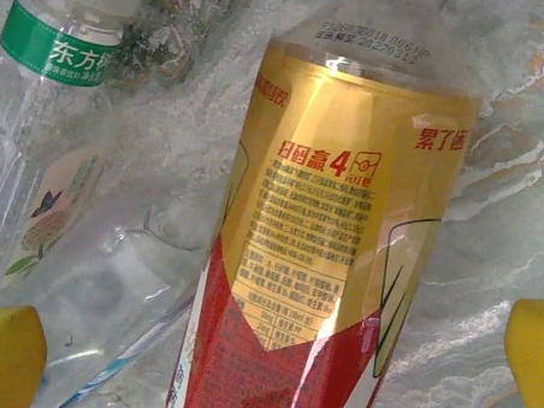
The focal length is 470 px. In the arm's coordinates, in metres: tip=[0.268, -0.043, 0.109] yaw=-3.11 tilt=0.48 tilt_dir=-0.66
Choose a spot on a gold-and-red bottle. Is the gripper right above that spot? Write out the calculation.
Gold-and-red bottle: pixel (343, 222)
Spot straight below the gripper: (320, 268)
Gap right in the image ≈ 0.006 m
Gap up in the image ≈ 0.013 m
Image right, in the arm's axes = (cos(yaw), sin(yaw)) = (cos(-3.11), sin(-3.11)) = (-1.000, -0.032)
Image up, in the arm's axes = (-sin(yaw), cos(yaw)) = (0.032, -1.000)
Move = gap right × image right + gap up × image up = 0.006 × (-1.000, -0.032) + 0.013 × (0.032, -1.000) = (-0.006, -0.013) m
New position = tip + move = (0.268, -0.043) + (-0.006, -0.013) = (0.262, -0.056) m
Distance to move = √((-0.006)² + (-0.013)²) = 0.014 m
Lined up (within 0.02 m)? 0.014 < 0.02, so yes
